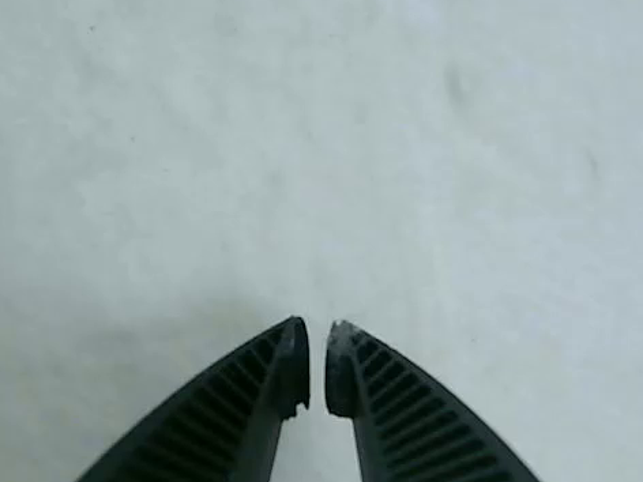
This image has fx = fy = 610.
Question: which is nearer, the spot at [247, 358] or the spot at [356, 101]
Answer: the spot at [247, 358]

Question: what is distance of the spot at [285, 445] to the camera
A rough figure will do.
Answer: 161 mm

Question: Of the spot at [352, 37] and the spot at [402, 478], which one is farther from the camera?
Answer: the spot at [352, 37]

Question: The spot at [379, 255] is less than 70 mm from camera, true?
Answer: no

Question: how far away is the spot at [213, 26] from the camera in this shot
A rough figure will do.
Answer: 181 mm

